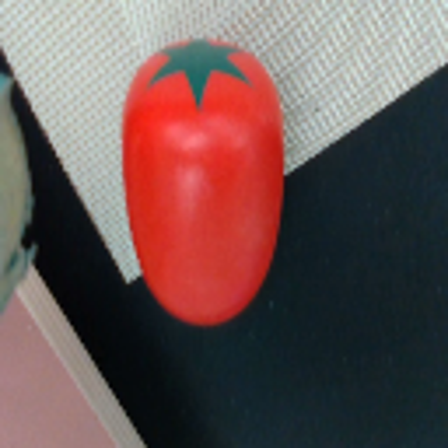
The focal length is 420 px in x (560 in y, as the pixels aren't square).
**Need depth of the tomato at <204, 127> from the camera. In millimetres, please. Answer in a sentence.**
The tomato at <204, 127> lies at roughly 107 millimetres from the camera.

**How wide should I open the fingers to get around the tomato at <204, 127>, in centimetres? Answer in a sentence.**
The tomato at <204, 127> is roughly 4.3 centimetres across.

